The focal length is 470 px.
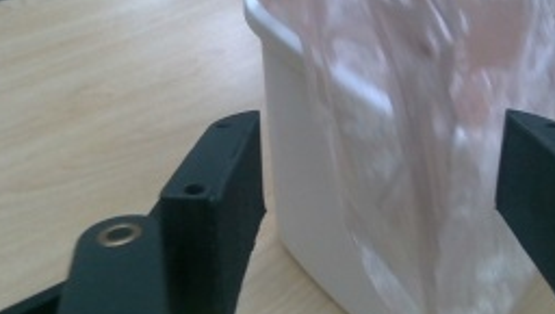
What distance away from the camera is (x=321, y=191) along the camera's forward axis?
0.20 meters

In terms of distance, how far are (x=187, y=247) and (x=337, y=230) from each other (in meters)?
0.15

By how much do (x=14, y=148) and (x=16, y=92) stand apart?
2.39 inches

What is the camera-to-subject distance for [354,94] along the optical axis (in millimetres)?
121

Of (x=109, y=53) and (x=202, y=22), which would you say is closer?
(x=109, y=53)

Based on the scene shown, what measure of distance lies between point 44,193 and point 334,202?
0.639ft

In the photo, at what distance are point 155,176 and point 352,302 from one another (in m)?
0.15

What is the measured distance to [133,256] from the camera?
0.214 ft

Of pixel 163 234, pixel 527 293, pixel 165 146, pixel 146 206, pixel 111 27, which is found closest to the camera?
pixel 163 234

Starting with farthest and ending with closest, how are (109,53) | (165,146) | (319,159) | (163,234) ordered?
(109,53)
(165,146)
(319,159)
(163,234)

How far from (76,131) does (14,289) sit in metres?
0.12

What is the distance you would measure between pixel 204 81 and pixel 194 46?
5.0cm

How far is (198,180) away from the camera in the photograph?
0.08m

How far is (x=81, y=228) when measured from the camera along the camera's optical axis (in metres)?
0.29

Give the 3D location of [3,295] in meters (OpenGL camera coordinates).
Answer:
(-0.138, -0.069, -0.260)

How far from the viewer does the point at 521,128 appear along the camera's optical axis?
0.276 feet

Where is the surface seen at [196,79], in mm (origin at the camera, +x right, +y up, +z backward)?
(-64, 63, -382)

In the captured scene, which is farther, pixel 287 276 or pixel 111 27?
pixel 111 27

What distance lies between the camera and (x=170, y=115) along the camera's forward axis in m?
0.35

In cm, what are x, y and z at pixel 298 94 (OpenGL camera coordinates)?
(0.8, 2.4, -17.4)

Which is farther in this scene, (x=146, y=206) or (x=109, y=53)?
(x=109, y=53)

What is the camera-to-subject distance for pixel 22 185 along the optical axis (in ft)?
1.01

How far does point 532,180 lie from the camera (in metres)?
0.08
